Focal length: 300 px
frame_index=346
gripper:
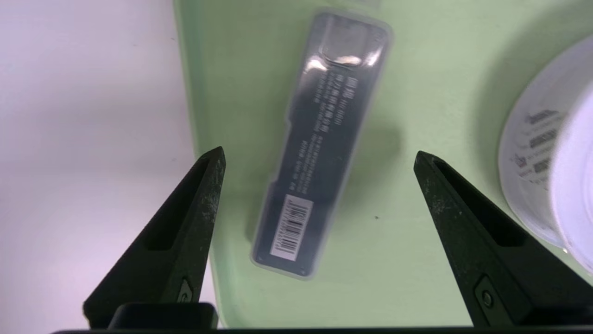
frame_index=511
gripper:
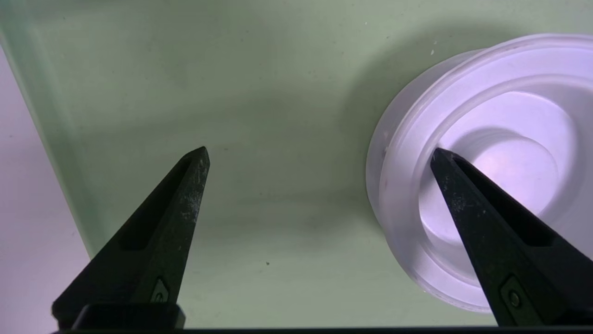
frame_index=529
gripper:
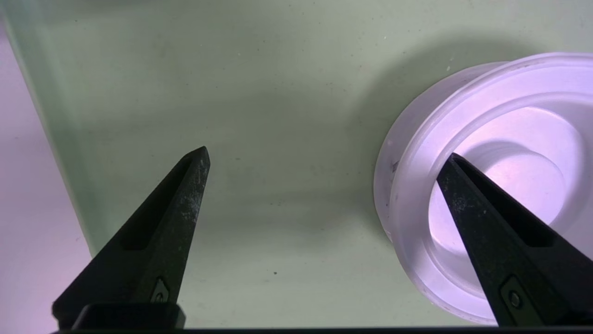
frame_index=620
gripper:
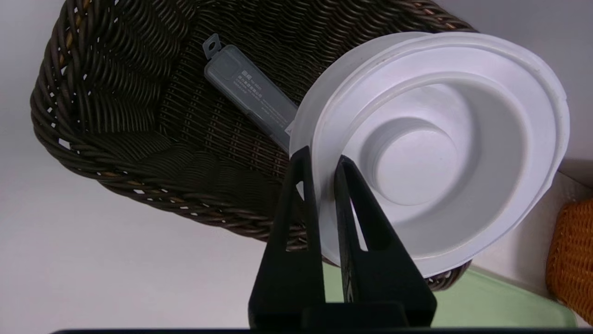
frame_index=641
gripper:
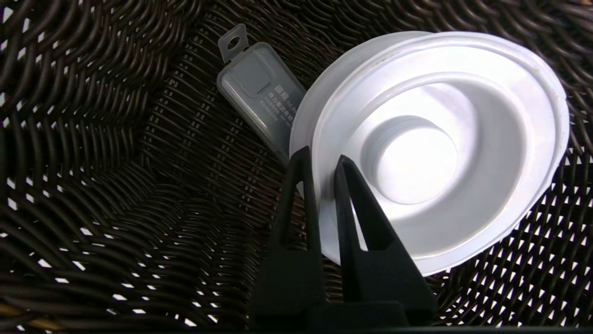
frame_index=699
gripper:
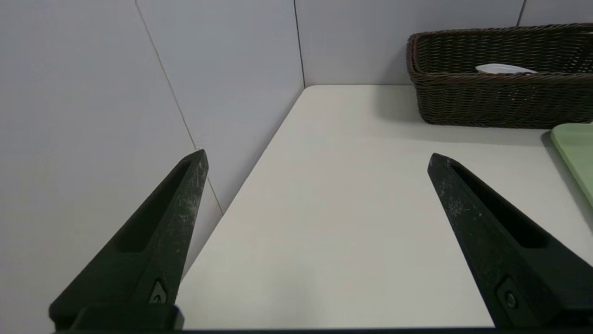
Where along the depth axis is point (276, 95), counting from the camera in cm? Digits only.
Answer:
56.7
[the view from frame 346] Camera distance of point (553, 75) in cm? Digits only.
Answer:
11.9
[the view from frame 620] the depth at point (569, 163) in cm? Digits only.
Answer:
38.0
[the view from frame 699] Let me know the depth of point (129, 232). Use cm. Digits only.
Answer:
7.7
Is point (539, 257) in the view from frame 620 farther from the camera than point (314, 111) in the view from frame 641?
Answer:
Yes.
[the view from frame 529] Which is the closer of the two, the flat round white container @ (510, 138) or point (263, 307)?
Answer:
flat round white container @ (510, 138)
